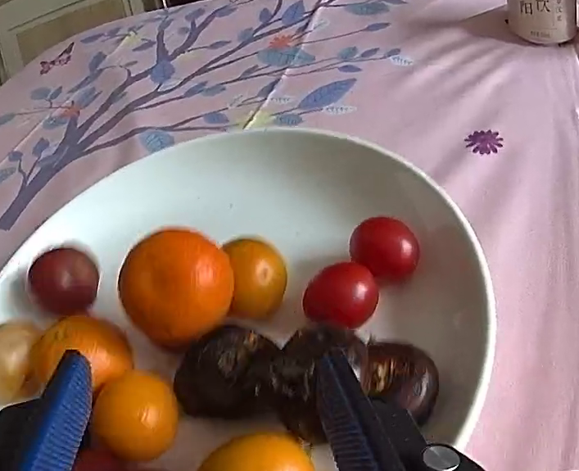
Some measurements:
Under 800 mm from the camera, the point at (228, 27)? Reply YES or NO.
YES

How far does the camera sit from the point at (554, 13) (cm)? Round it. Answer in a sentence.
The camera sees the point at (554, 13) at a depth of 35 cm.

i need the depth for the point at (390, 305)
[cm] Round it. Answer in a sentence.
The point at (390, 305) has a depth from the camera of 22 cm.

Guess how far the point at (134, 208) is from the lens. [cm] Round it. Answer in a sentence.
From the lens, the point at (134, 208) is about 30 cm away.

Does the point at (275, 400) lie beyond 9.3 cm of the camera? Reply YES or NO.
YES

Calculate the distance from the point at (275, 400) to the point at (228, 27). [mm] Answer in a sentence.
Between the point at (275, 400) and the point at (228, 27), the distance is 473 mm.

